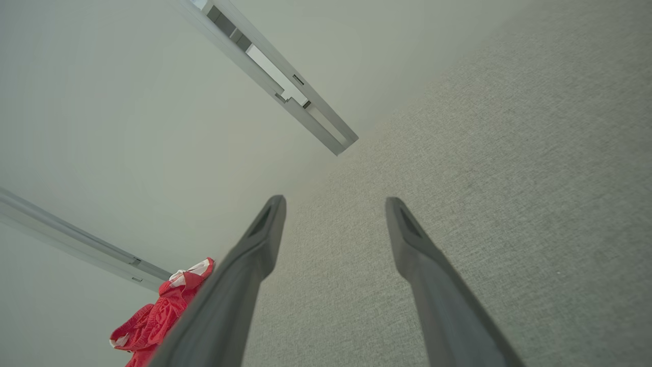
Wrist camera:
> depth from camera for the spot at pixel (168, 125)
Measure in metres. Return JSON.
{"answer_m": 0.751}
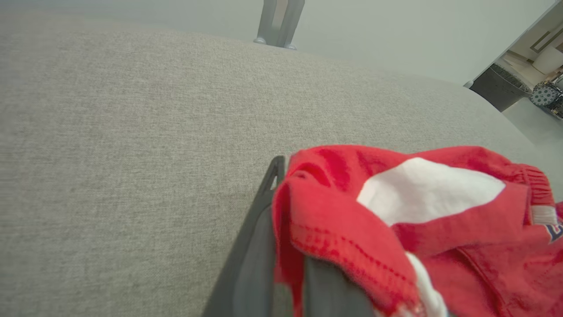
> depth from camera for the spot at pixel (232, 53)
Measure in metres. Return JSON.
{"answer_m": 0.246}
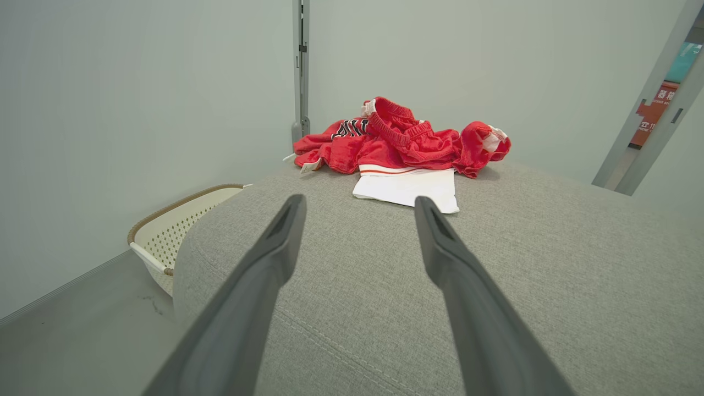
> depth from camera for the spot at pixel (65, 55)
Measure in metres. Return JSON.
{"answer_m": 0.411}
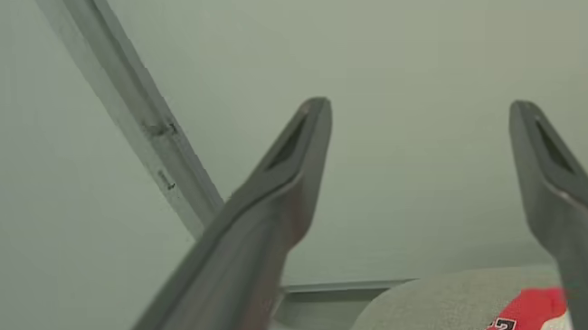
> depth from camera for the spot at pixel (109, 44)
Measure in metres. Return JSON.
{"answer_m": 0.723}
